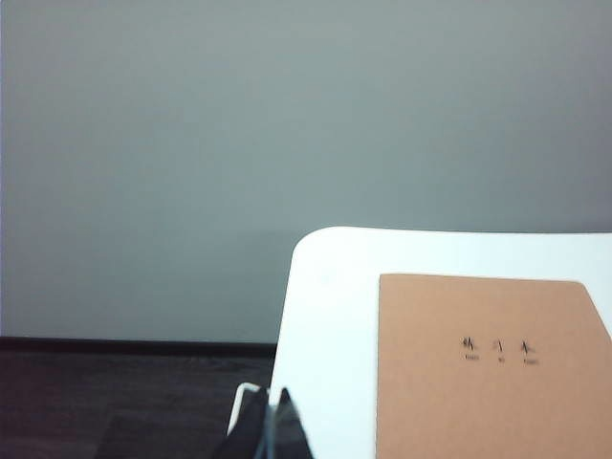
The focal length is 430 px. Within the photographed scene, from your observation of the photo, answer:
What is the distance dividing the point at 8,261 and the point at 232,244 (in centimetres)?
56.7

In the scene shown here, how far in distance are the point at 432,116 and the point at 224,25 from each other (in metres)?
0.375

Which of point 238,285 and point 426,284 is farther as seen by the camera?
point 238,285

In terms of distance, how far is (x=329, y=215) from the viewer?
0.896 meters

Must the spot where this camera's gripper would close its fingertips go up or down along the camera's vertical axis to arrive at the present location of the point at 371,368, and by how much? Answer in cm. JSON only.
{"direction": "down", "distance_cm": 7.0}

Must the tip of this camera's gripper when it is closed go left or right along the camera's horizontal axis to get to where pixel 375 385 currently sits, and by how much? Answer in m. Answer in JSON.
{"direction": "right", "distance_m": 0.055}

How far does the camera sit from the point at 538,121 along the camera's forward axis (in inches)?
29.15

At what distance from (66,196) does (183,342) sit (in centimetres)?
49.7

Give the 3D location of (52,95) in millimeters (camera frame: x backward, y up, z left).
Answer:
(-783, 243, 470)

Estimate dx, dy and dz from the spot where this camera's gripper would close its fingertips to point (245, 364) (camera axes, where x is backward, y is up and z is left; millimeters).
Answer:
(-1093, -329, 179)

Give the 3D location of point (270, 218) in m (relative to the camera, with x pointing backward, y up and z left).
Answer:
(-0.915, 0.026, 0.093)

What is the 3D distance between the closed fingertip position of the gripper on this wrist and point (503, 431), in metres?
0.253

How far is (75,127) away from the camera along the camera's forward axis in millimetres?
819

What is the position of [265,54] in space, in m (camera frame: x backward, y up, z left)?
(-0.716, 0.289, 0.080)

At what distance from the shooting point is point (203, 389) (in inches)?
44.86

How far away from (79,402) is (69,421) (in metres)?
0.054

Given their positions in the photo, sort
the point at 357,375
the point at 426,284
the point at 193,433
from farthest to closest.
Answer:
1. the point at 193,433
2. the point at 426,284
3. the point at 357,375

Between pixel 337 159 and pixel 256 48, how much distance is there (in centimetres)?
23.7

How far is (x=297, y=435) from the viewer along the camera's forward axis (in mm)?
81

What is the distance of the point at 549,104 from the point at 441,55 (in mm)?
201

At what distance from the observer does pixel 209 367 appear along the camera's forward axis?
1191mm

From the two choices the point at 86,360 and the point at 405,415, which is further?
the point at 86,360

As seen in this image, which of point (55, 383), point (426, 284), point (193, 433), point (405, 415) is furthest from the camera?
point (55, 383)

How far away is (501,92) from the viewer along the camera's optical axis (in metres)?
0.717

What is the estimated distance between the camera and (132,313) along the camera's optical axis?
114.2 cm

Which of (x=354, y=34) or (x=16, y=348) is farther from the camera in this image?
(x=16, y=348)

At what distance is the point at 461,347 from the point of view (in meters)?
0.346
